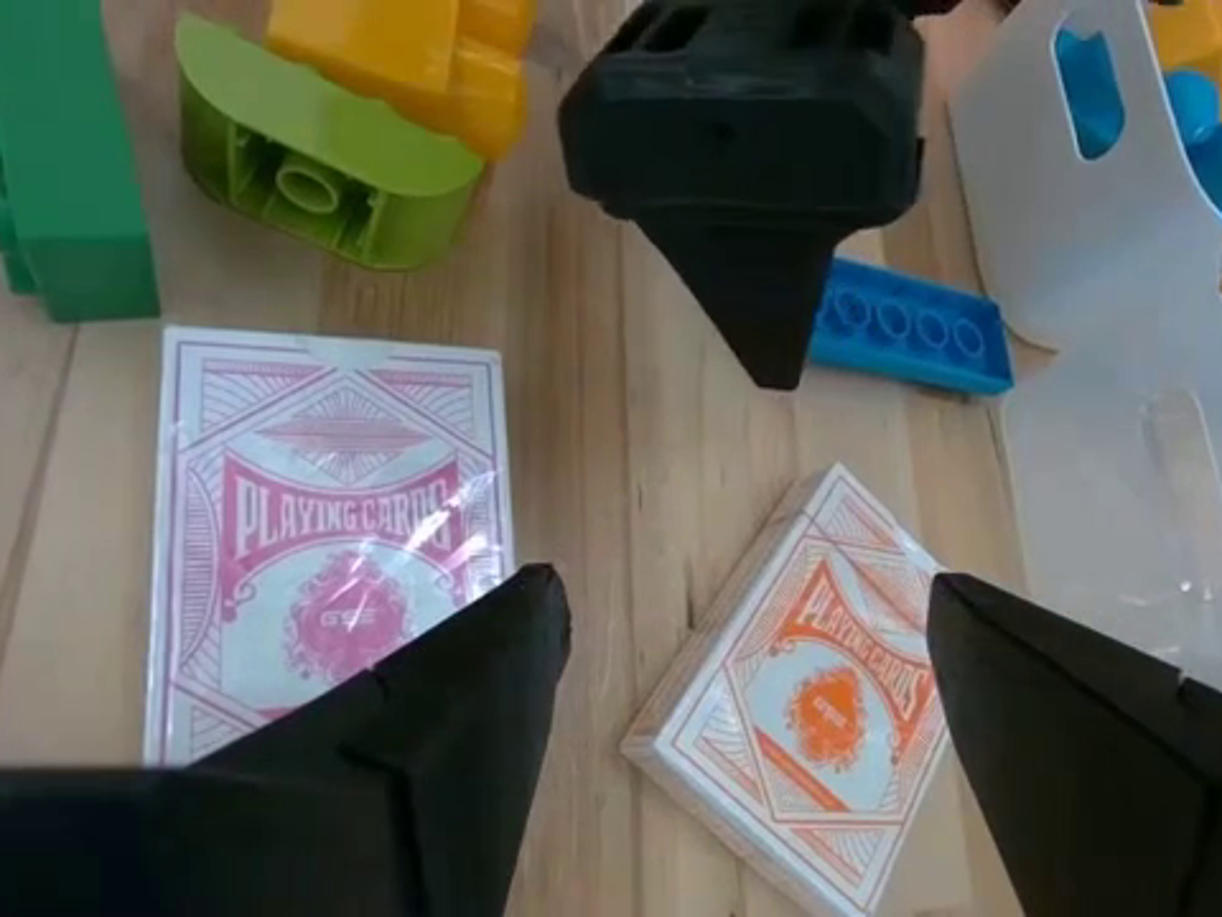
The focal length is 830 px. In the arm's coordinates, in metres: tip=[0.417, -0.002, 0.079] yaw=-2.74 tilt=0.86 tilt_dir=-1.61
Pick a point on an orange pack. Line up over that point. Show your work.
Orange pack: pixel (810, 689)
Spot straight below the gripper: (536, 687)
Offset right in the picture ~ 0.061 m
Offset up in the picture ~ 0.001 m
Picture right, in the arm's axes = (cos(yaw), sin(yaw)) = (cos(-2.74), sin(-2.74)) = (-0.920, -0.391)
Picture up, in the arm's axes = (-sin(yaw), cos(yaw)) = (0.391, -0.920)
Move = offset right * picture right + offset up * picture up = 0.061 * (-0.920, -0.391) + 0.001 * (0.391, -0.920) = (-0.056, -0.025) m
New position = tip + move = (0.417, -0.002) + (-0.056, -0.025) = (0.361, -0.027) m
Length of the move = sqrt((-0.056)**2 + (-0.025)**2) = 0.061 m
Lined up already (within 0.02 m)? 0.061 >= 0.02, so no
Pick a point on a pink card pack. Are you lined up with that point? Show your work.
Pink card pack: pixel (327, 546)
Spot straight below the gripper: (536, 687)
Offset right in the picture ~ -0.049 m
Offset up in the picture ~ 0.021 m
Picture right, in the arm's axes = (cos(yaw), sin(yaw)) = (cos(-2.74), sin(-2.74)) = (-0.920, -0.391)
Picture up, in the arm's axes = (-sin(yaw), cos(yaw)) = (0.391, -0.920)
Move = offset right * picture right + offset up * picture up = -0.049 * (-0.920, -0.391) + 0.021 * (0.391, -0.920) = (0.053, 0.000) m
New position = tip + move = (0.417, -0.002) + (0.053, 0.000) = (0.470, -0.002) m
Length of the move = sqrt(0.053**2 + 0.000**2) = 0.053 m
Lined up (within 0.02 m)? 0.053 >= 0.02, so no
